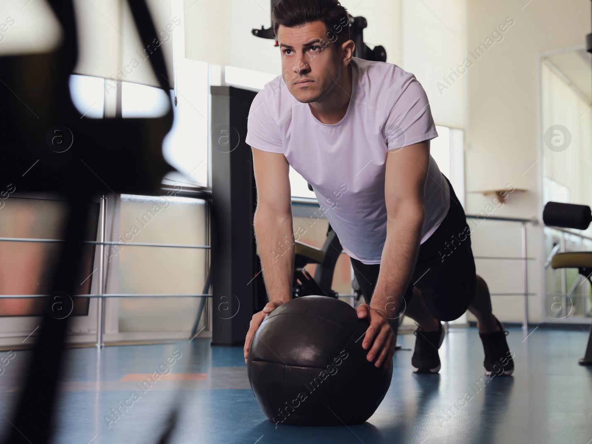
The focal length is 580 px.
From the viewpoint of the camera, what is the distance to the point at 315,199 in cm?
459

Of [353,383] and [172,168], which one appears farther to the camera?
[353,383]

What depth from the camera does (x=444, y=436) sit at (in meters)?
1.17

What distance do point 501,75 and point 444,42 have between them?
0.70 meters

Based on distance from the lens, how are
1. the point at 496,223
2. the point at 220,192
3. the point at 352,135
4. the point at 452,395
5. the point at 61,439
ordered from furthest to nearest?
1. the point at 496,223
2. the point at 452,395
3. the point at 352,135
4. the point at 61,439
5. the point at 220,192

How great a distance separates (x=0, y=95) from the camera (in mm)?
320

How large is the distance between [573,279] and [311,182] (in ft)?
16.9

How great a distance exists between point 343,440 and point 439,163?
509 cm

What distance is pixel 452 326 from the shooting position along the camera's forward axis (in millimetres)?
5643

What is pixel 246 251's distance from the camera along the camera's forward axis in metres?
3.64

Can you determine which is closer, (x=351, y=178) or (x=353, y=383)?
(x=353, y=383)

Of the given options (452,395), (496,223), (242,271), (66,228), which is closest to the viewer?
(66,228)

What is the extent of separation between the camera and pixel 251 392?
1.80 metres

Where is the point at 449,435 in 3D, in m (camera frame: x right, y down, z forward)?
(0.32, 0.44, 1.18)

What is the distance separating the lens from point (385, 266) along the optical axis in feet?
4.27

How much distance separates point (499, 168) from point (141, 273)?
12.4 ft

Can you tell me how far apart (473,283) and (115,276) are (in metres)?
2.55

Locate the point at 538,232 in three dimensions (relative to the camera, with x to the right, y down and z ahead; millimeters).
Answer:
(2338, 100, 5520)

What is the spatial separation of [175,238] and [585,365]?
8.43 ft

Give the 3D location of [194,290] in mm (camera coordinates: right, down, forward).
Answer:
(-707, 478, 4063)

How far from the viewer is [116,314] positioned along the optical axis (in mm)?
3727

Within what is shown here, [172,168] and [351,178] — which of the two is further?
[351,178]

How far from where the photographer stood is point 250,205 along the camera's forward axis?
142 inches
